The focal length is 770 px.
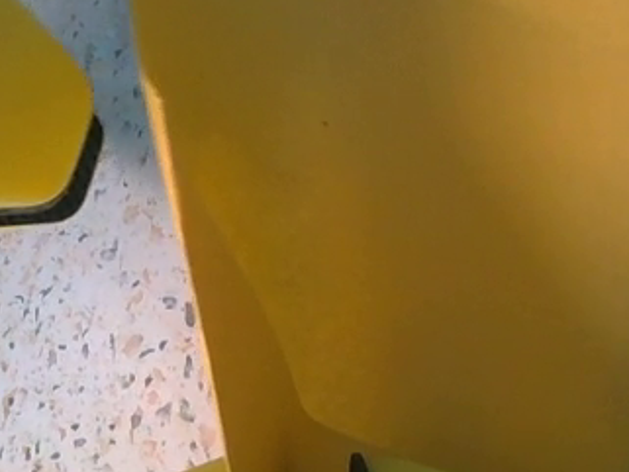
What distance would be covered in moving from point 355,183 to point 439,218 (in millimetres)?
16

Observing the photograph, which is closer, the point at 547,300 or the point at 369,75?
the point at 547,300

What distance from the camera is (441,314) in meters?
0.107

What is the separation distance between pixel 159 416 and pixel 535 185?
0.075m

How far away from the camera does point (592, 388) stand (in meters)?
0.093

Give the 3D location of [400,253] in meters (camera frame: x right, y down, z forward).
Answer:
(0.013, 0.003, 0.113)

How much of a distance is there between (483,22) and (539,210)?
0.100ft

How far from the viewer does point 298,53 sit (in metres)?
0.131

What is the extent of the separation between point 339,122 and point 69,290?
70 mm

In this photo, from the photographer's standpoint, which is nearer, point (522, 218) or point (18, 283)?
point (522, 218)

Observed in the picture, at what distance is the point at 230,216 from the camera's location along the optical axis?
131mm

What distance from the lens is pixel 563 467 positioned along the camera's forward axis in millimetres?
93

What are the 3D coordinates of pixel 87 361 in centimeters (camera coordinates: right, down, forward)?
(-4.4, 2.4, 14.8)

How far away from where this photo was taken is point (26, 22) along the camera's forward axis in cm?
7.5

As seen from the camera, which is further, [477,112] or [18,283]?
[18,283]

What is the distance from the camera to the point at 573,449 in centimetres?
9.3

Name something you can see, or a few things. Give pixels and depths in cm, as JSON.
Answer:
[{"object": "paper", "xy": [457, 85], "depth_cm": 11.3}]

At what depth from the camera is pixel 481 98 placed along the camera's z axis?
110mm
